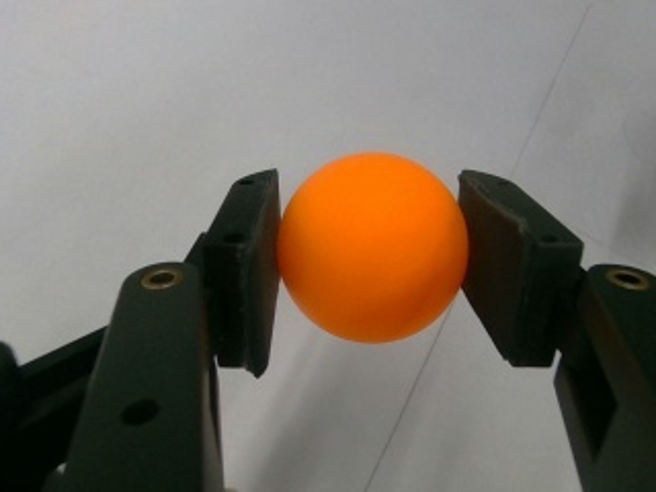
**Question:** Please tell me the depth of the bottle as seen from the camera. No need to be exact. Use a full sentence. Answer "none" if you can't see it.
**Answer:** none

